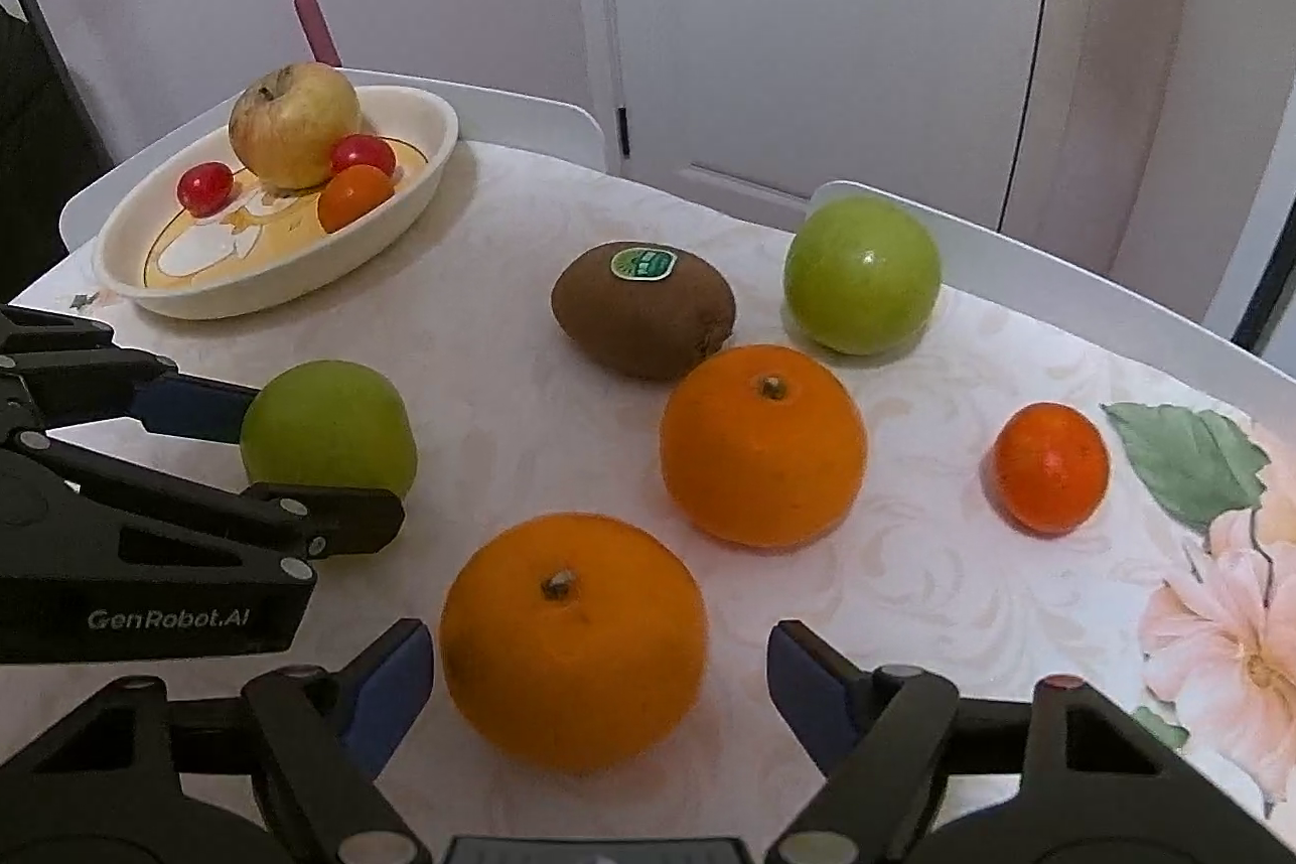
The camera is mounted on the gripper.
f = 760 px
1. Does the orange at (571,625) miss out on being the less distant of it and the kiwi from the lens?
no
2. A laser rangefinder at the camera fires one pulse that strikes both the kiwi and the orange at (571,625). Does the reflection off the kiwi come back earlier?
no
3. If you stood in front of the camera looking at it, would the white bowl at (414,116) be on your left?
no
